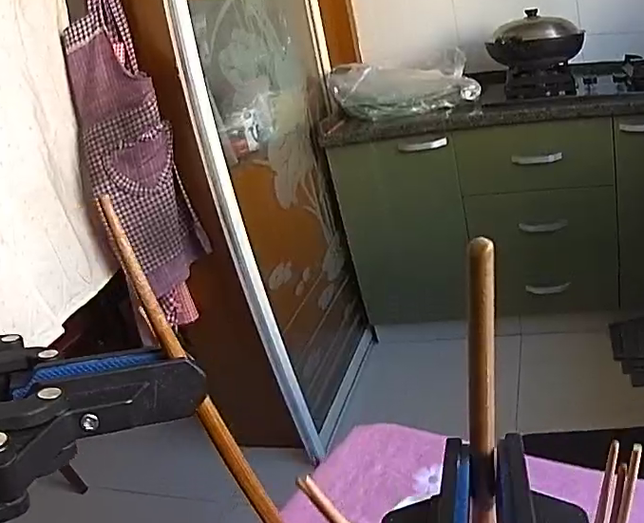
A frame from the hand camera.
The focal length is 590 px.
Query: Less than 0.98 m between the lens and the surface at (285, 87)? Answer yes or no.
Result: no
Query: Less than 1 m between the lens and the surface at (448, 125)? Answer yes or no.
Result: no
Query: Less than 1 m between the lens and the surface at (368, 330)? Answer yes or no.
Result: no
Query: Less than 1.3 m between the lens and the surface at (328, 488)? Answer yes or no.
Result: yes
